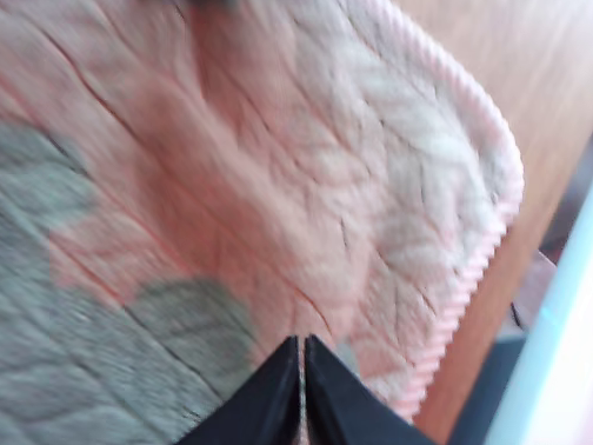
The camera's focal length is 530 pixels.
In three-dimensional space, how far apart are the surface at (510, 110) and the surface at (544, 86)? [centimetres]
2.9 centimetres.
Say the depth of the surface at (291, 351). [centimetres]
12.0 centimetres.
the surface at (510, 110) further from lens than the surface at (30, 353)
Yep.
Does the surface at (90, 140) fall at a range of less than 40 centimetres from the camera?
Yep.
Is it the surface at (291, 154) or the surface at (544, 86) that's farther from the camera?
The surface at (544, 86).
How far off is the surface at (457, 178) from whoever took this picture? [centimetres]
22.5 centimetres.
